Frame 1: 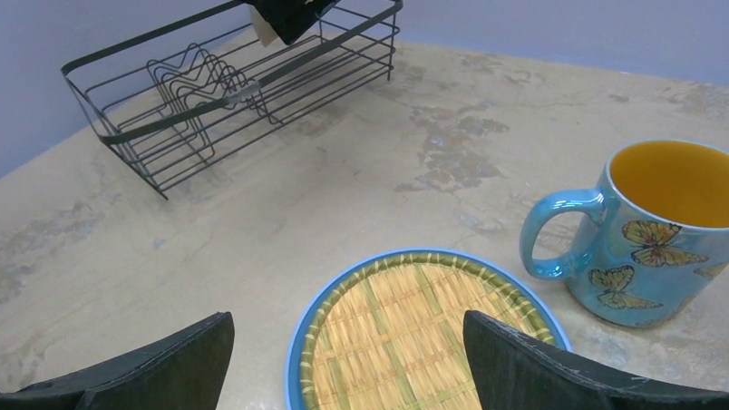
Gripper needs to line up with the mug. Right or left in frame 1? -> right
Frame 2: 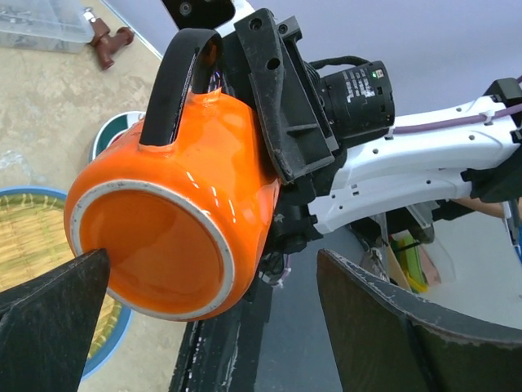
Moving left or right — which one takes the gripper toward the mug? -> left
